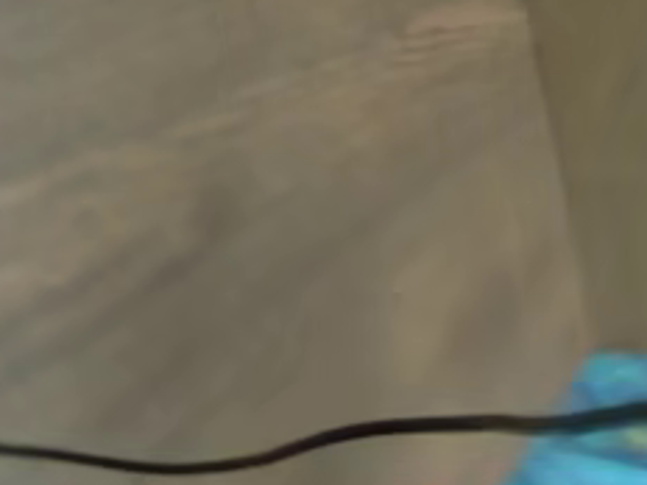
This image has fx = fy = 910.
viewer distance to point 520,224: 0.901 metres
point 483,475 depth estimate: 0.808 metres
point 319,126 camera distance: 0.650 metres
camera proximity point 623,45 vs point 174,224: point 174,224
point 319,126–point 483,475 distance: 0.364 metres
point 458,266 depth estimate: 0.797 metres
